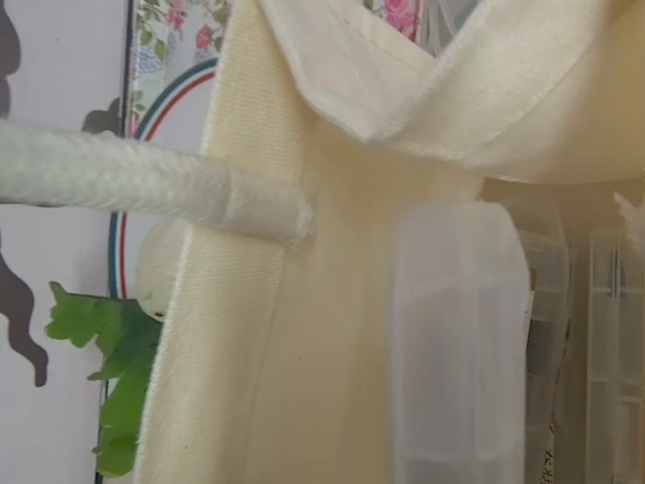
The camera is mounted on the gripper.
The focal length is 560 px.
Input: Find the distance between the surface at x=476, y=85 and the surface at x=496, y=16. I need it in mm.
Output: about 12 mm
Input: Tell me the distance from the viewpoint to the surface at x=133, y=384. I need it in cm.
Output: about 34.3 cm
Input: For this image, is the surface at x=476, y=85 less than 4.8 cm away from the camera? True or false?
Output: false
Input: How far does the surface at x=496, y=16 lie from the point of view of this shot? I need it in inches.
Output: about 3.3 in
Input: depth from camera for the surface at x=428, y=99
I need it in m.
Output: about 0.093 m
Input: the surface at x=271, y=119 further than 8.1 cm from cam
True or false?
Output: true
